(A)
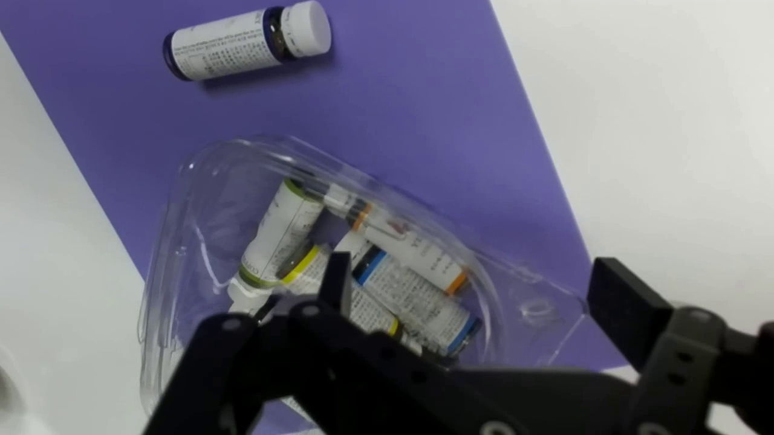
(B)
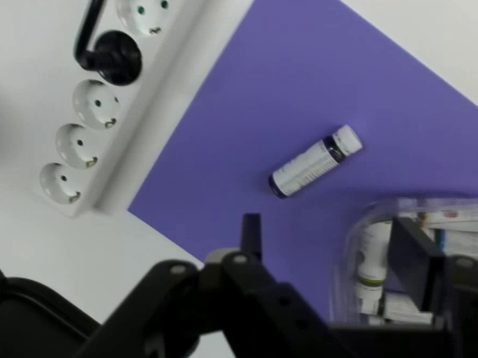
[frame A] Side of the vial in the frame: left.
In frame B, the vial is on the right.
